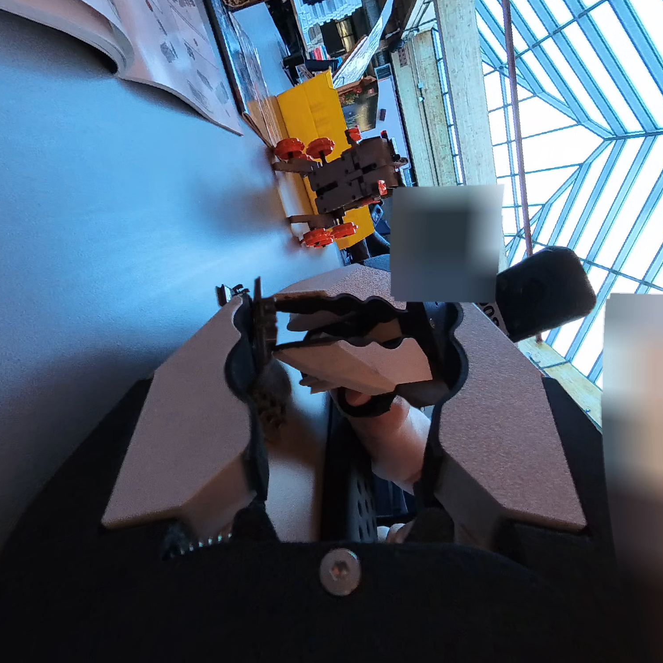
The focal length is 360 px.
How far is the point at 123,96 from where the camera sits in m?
0.154

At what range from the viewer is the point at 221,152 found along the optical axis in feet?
0.847

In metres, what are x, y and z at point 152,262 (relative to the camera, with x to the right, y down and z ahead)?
(-0.069, -0.028, 0.142)

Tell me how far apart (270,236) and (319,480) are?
0.215m

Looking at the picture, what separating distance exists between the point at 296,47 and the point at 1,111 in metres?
5.368

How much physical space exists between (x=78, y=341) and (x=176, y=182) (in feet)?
0.361

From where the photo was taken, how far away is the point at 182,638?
4.6cm

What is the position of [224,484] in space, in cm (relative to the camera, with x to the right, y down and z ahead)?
(-2.0, 2.9, 6.9)

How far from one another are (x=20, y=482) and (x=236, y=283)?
15.5 cm

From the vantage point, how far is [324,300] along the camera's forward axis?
155 millimetres

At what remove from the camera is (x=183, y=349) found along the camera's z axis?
102 millimetres

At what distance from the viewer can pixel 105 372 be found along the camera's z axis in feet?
0.350

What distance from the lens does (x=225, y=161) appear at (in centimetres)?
26.3

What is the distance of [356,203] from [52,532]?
45.9 centimetres

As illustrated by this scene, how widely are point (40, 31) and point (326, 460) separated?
0.291 meters

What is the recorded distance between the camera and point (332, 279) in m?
0.167

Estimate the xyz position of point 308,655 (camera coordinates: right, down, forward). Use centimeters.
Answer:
(-0.3, 3.9, 4.4)

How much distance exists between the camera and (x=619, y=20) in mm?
4143
